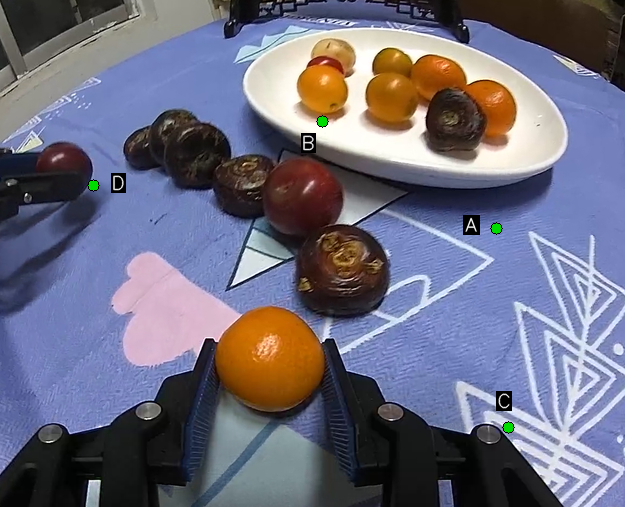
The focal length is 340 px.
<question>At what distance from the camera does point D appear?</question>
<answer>20.9cm</answer>
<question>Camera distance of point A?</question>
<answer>16.6cm</answer>
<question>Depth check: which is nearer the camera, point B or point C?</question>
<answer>Point C</answer>
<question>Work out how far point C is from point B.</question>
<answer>21.3cm</answer>
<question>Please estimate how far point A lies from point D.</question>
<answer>27.0cm</answer>
